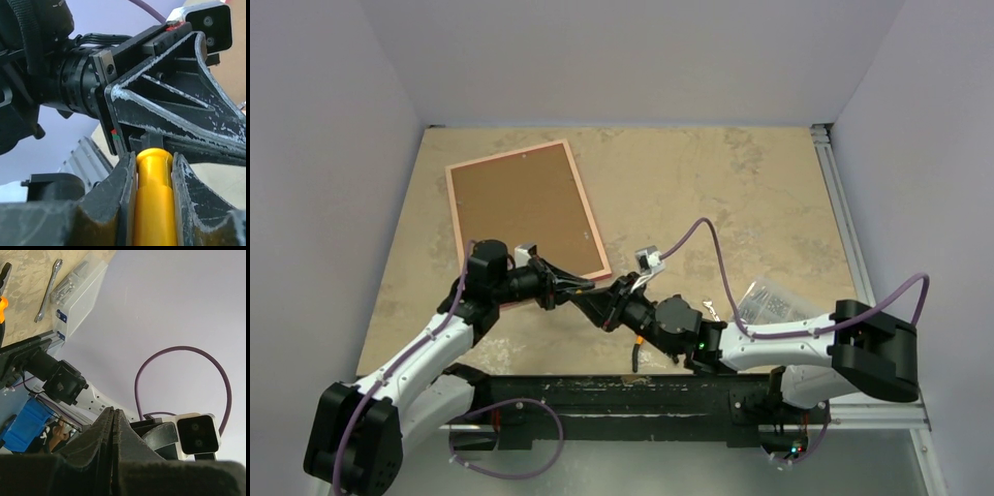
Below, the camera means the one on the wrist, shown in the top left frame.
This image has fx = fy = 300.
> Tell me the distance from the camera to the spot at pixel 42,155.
It's 0.668 m away.
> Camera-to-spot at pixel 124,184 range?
The camera is 0.101 m from the spot at pixel 124,184.
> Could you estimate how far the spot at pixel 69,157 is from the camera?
Roughly 0.692 m.
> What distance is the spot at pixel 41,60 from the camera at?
It's about 0.223 m away.
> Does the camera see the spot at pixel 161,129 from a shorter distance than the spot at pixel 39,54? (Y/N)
Y
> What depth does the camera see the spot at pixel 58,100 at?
That's 0.243 m.
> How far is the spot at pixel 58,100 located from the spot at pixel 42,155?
I'd say 0.450 m.
